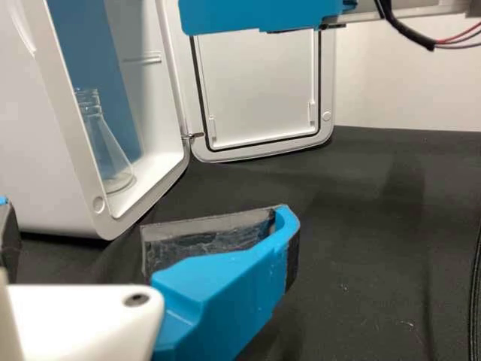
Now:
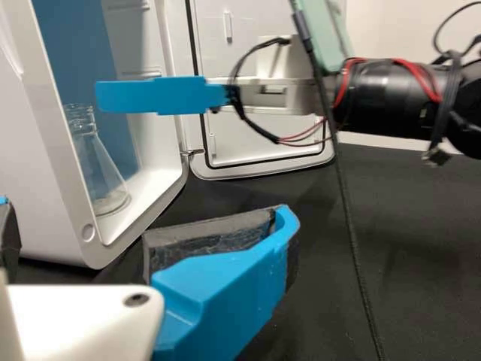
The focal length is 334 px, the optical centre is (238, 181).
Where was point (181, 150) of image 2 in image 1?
[182, 133]
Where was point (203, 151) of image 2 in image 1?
[203, 134]
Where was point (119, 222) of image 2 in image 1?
[127, 199]
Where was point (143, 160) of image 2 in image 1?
[145, 145]
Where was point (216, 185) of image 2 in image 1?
[217, 168]
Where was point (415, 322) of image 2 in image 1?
[405, 273]
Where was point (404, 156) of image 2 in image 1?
[398, 135]
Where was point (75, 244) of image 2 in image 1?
[87, 215]
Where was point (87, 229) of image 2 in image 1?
[98, 202]
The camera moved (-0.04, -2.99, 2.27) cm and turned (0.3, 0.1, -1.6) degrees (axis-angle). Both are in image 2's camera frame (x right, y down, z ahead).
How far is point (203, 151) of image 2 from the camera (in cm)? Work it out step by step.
Match in image 1: (203, 134)
Lens distortion: small
With the camera's turn undone = (203, 134) rotated by (-0.3, -0.1, 1.6) degrees = (204, 135)
Disparity in y = 135 - 151 = -16 px
Pixels from centre = 135 - 181 = -46 px
Depth = (focal length * move down - pixels from centre * move ahead) / disparity = (334 * (-2.99) - (-46) * 2.27) / (-16) = (-998.66 - (-104.42)) / (-16) = -894.24 / (-16) = 55.9 cm
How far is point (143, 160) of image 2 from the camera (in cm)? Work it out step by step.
Match in image 1: (145, 145)
Lens distortion: small
With the camera's turn undone = (145, 145) rotated by (-0.3, -0.1, 1.6) degrees = (145, 144)
Disparity in y = 144 - 160 = -16 px
Pixels from centre = 144 - 181 = -37 px
Depth = (focal length * move down - pixels from centre * move ahead) / disparity = (334 * (-2.99) - (-37) * 2.27) / (-16) = (-998.66 - (-83.99)) / (-16) = -914.67 / (-16) = 57.2 cm
